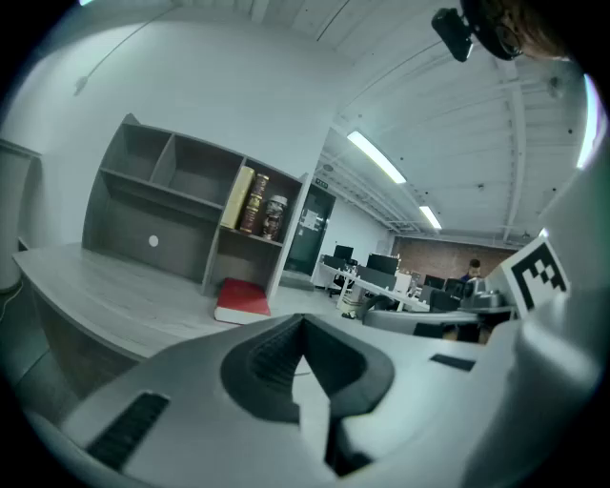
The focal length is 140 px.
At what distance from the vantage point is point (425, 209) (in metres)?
2.545

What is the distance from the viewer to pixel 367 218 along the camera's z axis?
13.844 feet

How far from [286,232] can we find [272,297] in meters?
0.350

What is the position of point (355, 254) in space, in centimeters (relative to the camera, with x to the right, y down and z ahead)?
(154.3, 33.0, 412.6)

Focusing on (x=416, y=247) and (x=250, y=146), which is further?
(x=416, y=247)

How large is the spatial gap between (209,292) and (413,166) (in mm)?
3117

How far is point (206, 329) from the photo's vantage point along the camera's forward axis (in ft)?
1.009

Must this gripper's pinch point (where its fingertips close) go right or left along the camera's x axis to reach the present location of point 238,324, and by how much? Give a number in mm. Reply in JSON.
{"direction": "left", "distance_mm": 209}

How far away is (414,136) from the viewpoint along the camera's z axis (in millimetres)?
1425

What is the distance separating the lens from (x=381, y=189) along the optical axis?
297.3 centimetres

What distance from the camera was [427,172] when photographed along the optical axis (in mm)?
1921

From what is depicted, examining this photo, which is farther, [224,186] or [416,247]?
[416,247]

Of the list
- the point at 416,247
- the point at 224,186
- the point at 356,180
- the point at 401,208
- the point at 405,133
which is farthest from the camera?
the point at 416,247

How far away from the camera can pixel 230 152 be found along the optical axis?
0.439 metres

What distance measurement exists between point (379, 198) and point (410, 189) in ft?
2.732

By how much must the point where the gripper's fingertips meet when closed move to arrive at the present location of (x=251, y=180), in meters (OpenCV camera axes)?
(-0.198, -0.281, 0.366)

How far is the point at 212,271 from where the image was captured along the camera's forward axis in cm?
54.8

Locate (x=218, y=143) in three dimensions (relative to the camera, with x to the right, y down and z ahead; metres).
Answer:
(-0.386, -0.457, 0.518)

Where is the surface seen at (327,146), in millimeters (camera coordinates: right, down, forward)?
(400, -1675, 2173)

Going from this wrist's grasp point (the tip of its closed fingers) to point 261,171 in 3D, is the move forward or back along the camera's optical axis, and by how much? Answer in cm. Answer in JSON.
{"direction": "forward", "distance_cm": 42.3}

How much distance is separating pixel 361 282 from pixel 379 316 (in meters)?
2.513

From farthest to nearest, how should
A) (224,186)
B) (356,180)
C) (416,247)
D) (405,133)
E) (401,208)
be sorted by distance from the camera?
(416,247), (401,208), (356,180), (405,133), (224,186)

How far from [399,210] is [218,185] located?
14.337ft

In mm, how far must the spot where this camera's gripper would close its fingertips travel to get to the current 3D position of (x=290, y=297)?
2585

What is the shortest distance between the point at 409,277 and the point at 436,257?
3231 millimetres

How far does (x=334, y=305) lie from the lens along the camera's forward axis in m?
2.784

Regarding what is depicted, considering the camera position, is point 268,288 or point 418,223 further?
point 418,223
